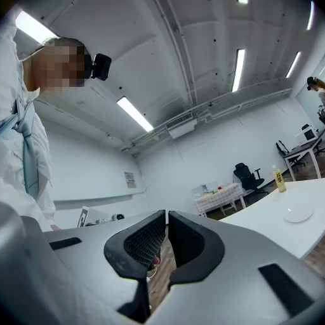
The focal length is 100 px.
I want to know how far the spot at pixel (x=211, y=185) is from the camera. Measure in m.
2.14 m
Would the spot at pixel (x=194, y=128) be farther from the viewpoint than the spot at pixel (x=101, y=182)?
Yes
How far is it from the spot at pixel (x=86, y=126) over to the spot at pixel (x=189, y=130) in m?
3.06 m
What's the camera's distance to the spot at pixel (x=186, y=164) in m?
3.19 m
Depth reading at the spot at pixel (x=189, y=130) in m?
3.17 m
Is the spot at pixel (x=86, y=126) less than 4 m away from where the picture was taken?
Yes
